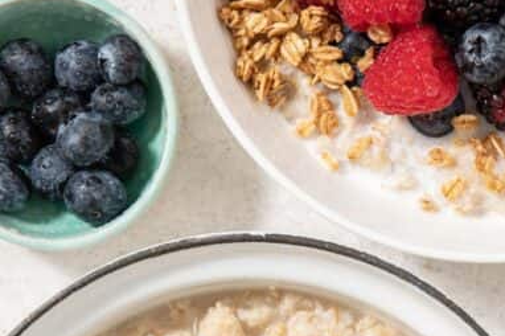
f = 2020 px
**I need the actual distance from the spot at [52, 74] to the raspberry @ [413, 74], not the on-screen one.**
Straight line: 10 centimeters.

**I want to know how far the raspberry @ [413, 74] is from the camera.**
I'd say 50 centimeters.

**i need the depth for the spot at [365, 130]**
Looks like 54 centimeters.

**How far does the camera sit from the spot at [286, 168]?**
I'd estimate 52 centimeters.

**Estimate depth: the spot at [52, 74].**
53 centimeters.

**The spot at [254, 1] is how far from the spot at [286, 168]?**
Close to 4 centimeters.

